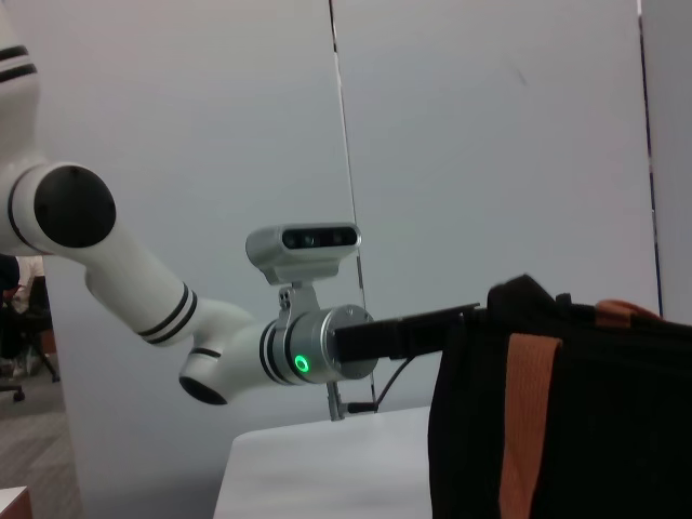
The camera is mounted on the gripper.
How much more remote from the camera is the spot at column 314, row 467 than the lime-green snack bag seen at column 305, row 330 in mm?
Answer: Not in frame
